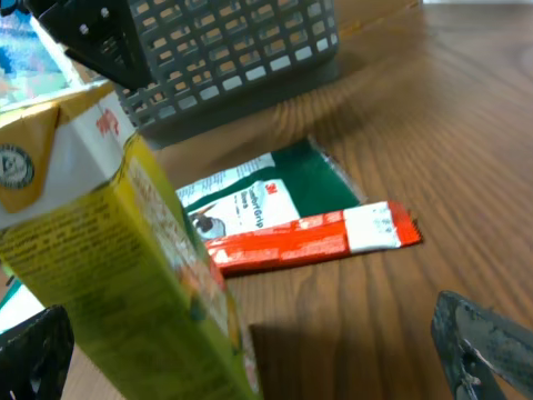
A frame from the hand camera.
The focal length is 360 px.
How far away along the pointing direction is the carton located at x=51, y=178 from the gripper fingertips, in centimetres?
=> 0.7 cm.
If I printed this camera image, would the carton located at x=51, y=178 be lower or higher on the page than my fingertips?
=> Higher.
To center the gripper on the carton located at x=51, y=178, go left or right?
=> Left.
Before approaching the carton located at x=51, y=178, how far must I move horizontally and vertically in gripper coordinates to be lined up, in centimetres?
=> Left: 4.5 cm, up: 4.0 cm.
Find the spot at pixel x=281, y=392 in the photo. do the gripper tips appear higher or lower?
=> Higher.
